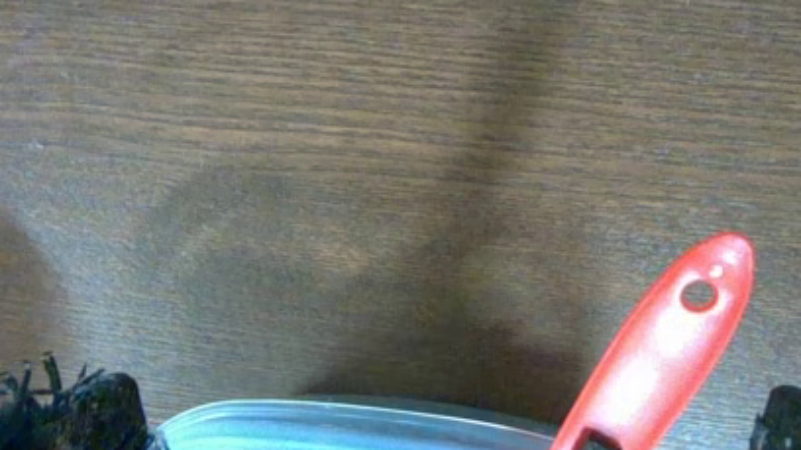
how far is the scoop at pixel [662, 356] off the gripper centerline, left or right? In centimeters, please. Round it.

4 centimeters right.

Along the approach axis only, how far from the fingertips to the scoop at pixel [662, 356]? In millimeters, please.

32 millimeters.

